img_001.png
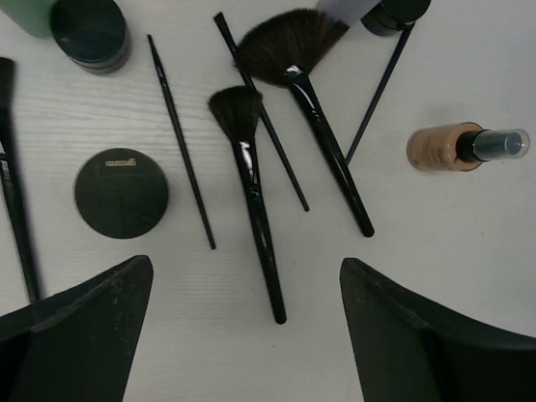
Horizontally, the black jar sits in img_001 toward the left.
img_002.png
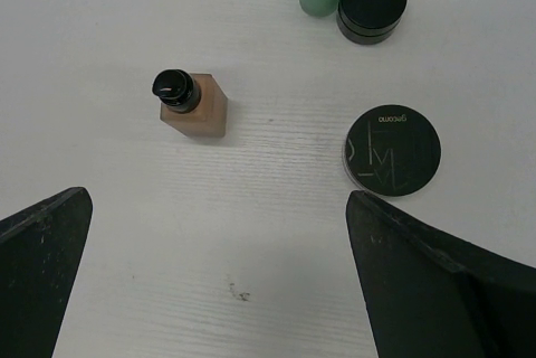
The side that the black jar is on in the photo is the right.
